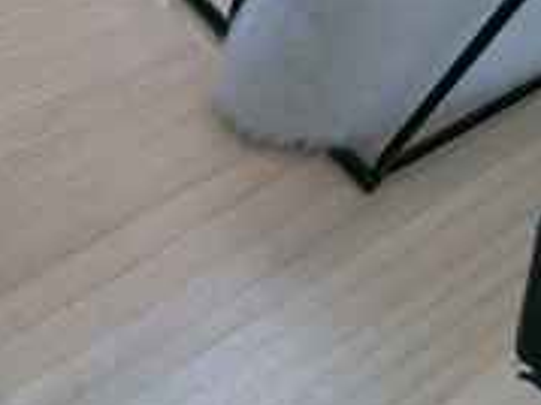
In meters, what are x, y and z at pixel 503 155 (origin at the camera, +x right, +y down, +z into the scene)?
(0.059, -0.012, 0.185)

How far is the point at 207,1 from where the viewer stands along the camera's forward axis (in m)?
0.200

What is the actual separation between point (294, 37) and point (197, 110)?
4.9cm

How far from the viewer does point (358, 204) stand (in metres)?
0.171

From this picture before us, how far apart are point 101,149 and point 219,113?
0.034 metres

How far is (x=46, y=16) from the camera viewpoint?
19.3 centimetres

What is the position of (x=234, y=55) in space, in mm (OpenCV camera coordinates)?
(-9, -36, 163)

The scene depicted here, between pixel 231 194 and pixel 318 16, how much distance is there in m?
0.053

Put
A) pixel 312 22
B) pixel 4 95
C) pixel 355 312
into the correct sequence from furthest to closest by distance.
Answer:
pixel 4 95 → pixel 355 312 → pixel 312 22

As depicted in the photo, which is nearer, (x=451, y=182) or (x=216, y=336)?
(x=216, y=336)

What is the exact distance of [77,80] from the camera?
0.596 feet

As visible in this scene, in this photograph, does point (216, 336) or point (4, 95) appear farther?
point (4, 95)

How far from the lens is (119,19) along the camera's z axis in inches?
7.73

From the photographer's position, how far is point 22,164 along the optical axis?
16.5 cm

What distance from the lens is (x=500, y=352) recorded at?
0.509 feet

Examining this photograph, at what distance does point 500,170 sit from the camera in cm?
18.2

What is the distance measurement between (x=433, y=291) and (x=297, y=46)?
65 millimetres

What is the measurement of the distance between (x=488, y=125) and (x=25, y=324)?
0.433 ft

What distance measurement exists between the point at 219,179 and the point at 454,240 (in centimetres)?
5.9

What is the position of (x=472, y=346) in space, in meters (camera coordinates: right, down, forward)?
(0.044, 0.032, 0.155)

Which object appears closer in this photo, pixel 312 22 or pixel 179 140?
pixel 312 22

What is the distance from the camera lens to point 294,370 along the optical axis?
146 mm

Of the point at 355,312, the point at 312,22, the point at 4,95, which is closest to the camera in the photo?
the point at 312,22
